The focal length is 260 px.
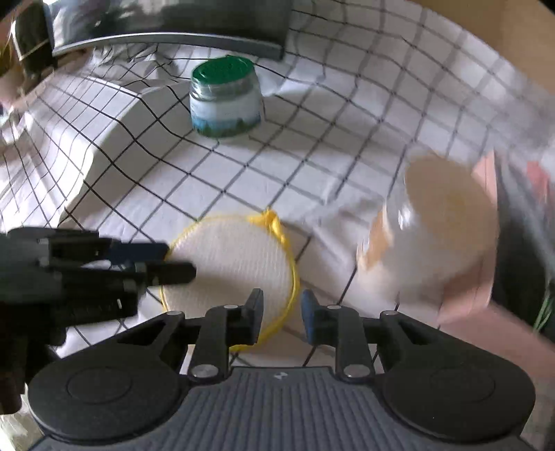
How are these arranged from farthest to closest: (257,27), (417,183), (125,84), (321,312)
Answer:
(125,84)
(257,27)
(417,183)
(321,312)

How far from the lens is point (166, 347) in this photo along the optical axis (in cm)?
6.5

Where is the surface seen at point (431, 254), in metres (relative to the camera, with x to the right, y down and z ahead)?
(0.083, 0.010, 0.124)

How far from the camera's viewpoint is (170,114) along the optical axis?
0.286 m

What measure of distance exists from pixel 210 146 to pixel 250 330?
9.63 inches

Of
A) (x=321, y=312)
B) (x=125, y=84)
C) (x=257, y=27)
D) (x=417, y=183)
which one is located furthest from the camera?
(x=125, y=84)

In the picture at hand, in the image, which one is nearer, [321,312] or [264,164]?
[321,312]

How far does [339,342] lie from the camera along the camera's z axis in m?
0.069

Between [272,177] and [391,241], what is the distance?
0.148 meters

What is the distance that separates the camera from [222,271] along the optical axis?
0.614 ft

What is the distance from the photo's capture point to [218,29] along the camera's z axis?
8.60 inches

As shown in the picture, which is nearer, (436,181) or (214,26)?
(436,181)

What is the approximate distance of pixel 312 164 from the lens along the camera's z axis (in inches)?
10.60

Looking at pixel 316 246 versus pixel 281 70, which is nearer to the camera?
pixel 316 246

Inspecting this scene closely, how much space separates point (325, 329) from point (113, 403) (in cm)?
7.3

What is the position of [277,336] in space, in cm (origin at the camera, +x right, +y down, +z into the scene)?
(-0.2, 7.7, 18.7)

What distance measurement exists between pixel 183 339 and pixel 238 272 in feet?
0.345

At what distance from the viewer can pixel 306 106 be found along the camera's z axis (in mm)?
296

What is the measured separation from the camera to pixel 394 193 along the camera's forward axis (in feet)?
0.479

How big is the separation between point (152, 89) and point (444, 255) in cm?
35.5

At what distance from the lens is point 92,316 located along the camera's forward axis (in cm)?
9.5

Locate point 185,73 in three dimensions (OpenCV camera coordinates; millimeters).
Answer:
(-158, -269, 348)

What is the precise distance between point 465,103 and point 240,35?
0.283m
